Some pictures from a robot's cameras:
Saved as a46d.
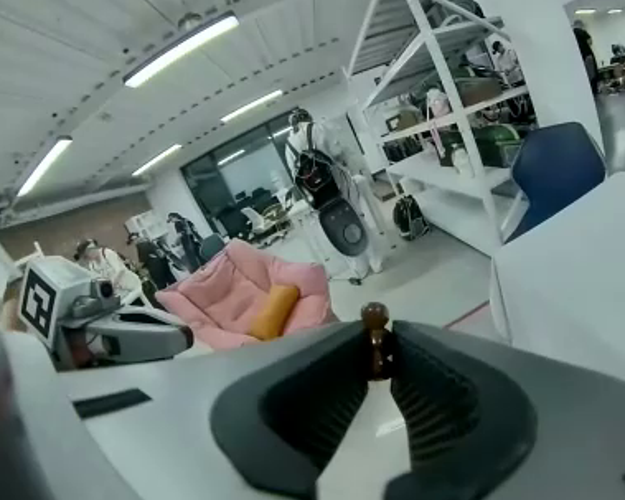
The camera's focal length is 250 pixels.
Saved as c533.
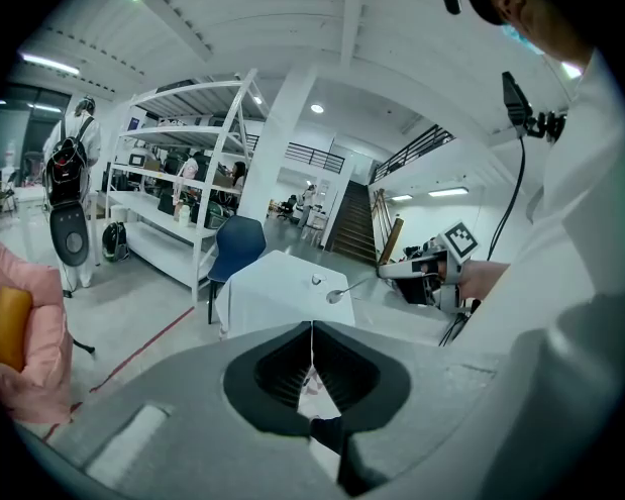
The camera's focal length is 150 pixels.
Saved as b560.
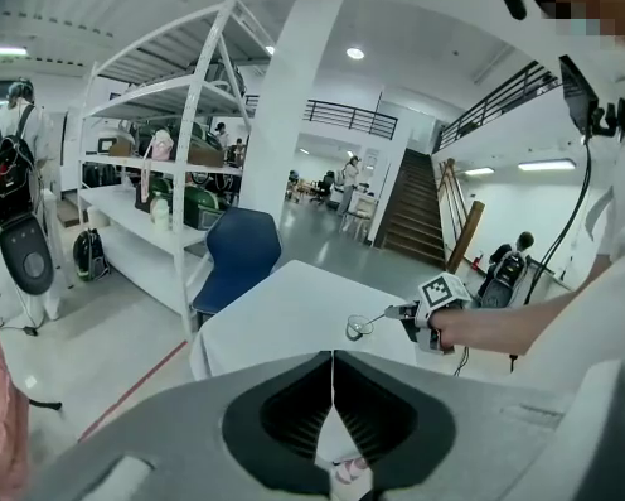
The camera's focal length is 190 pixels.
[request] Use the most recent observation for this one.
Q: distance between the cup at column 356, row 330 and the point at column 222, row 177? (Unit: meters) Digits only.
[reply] 1.55
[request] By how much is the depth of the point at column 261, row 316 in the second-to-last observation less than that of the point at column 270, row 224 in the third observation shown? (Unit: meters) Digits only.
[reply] 0.50
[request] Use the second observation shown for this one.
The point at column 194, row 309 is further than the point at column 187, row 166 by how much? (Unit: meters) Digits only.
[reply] 0.16
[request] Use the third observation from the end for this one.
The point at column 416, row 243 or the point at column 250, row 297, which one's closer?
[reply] point at column 250, row 297
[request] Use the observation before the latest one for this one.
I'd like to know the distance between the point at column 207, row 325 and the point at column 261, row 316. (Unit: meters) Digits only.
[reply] 0.78
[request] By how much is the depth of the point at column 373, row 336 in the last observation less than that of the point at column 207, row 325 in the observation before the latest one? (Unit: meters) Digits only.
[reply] 0.45
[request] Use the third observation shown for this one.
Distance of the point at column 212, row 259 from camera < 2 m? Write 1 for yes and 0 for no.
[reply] 1
